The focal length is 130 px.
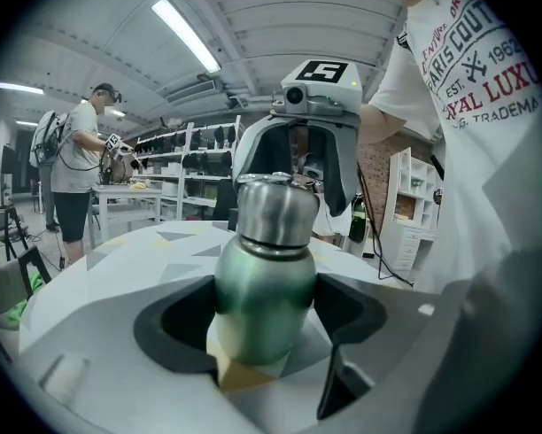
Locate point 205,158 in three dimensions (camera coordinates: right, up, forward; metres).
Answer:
(-1.060, 0.933, 1.897)

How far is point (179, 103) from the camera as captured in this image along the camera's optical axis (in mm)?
1918

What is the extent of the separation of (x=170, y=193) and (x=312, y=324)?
2840mm

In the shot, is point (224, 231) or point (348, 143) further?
point (224, 231)

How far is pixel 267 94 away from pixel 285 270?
325.5cm

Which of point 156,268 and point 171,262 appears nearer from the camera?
point 156,268

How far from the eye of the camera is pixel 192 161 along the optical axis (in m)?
1.930

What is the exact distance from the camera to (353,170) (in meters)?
0.093

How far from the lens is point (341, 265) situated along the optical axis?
286mm

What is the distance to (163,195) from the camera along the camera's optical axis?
214.9 centimetres

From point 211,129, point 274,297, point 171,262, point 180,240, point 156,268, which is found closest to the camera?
point 274,297

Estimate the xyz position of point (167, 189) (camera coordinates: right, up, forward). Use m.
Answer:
(-1.966, 0.504, 2.121)

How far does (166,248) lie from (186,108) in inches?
139.61

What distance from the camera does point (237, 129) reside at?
5.664 feet

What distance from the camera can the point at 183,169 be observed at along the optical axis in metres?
1.973

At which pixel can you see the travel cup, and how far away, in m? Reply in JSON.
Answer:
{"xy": [267, 293], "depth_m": 0.058}

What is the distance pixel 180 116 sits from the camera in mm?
2438

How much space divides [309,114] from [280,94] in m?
3.019
